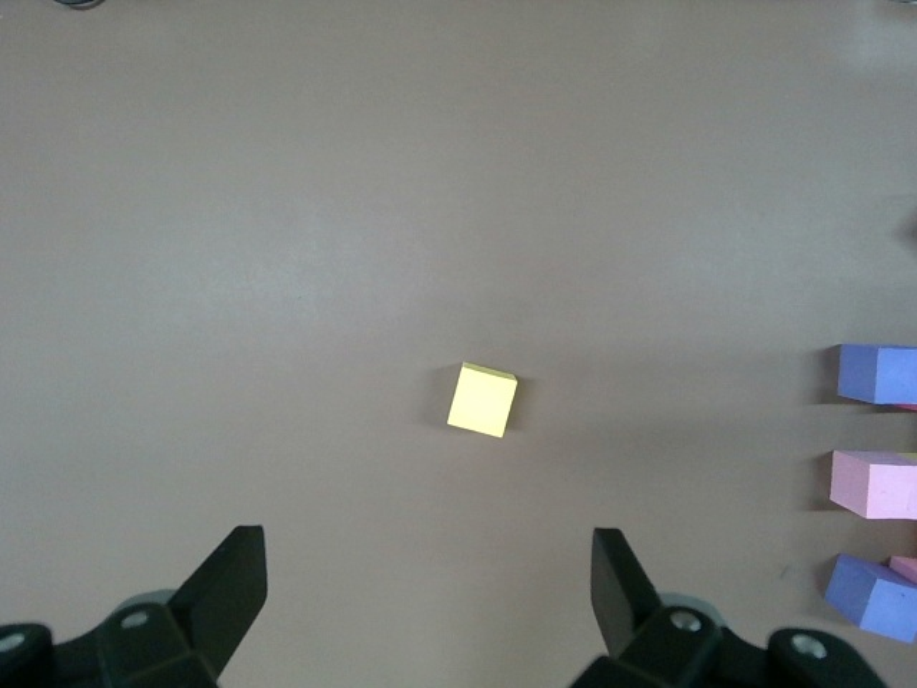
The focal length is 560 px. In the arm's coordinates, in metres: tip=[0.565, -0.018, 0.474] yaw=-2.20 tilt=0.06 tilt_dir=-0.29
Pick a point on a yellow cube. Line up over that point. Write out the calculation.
Yellow cube: pixel (482, 399)
Going straight down, the gripper lands at: (462, 396)
Gap right in the image: about 0.020 m
Gap up in the image: about -0.002 m
Image right, in the arm's axes = (cos(yaw), sin(yaw)) = (cos(-2.20), sin(-2.20)) = (-0.589, -0.808)
Image up, in the arm's axes = (-sin(yaw), cos(yaw)) = (0.808, -0.589)
Move = gap right * image right + gap up * image up = 0.020 * (-0.589, -0.808) + (-0.002) * (0.808, -0.589) = (-0.013, -0.015) m
Goal = tip + move = (0.565, -0.018) + (-0.013, -0.015) = (0.552, -0.033) m
Length of the move = sqrt((-0.013)^2 + (-0.015)^2) = 0.01985 m
Lined up before moving (within 0.02 m)? 0.01985 < 0.02, so yes
